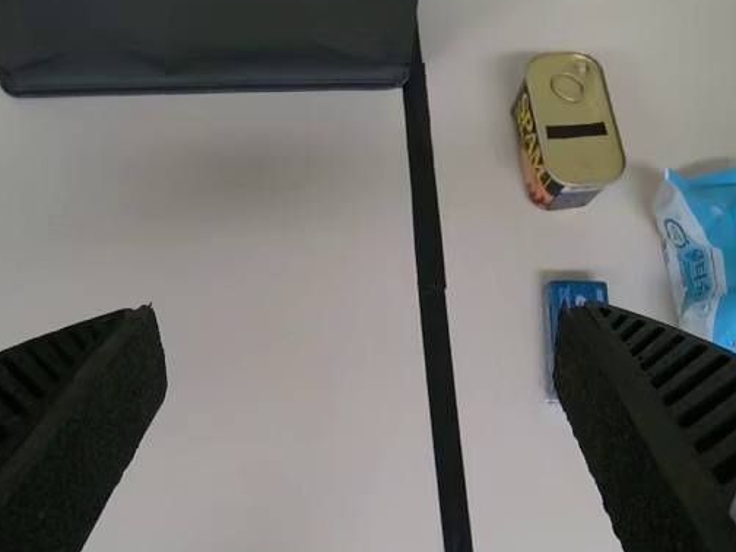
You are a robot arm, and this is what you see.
distance from camera to the desk at (266, 301) (mm):
389
can see the tin:
yes
the spot at pixel (12, 503) range from camera (mm):
70
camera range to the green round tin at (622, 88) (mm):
not visible
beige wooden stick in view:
no
